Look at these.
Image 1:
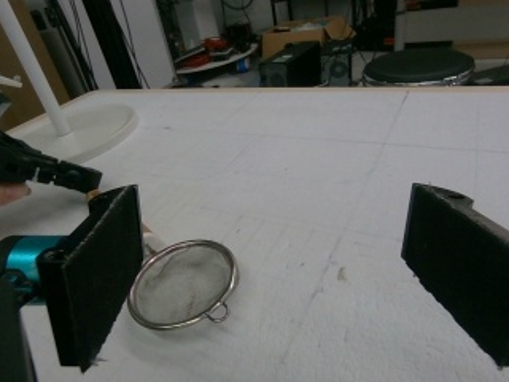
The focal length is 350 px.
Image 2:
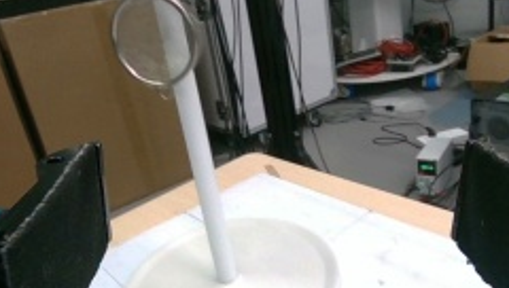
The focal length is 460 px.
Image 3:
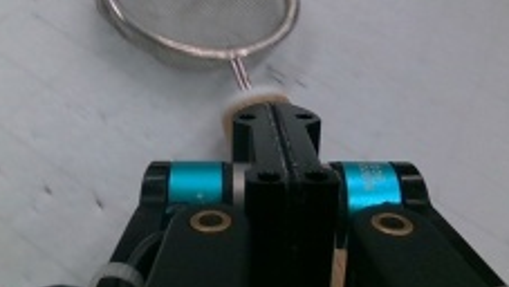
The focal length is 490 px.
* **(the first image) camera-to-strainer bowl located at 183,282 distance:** 225 millimetres
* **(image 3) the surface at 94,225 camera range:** 127 millimetres
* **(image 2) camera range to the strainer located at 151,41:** 338 millimetres
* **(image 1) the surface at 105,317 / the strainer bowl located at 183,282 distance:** 154 millimetres
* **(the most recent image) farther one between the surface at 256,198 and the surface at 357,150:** the surface at 357,150
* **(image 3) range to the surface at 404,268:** 60 millimetres
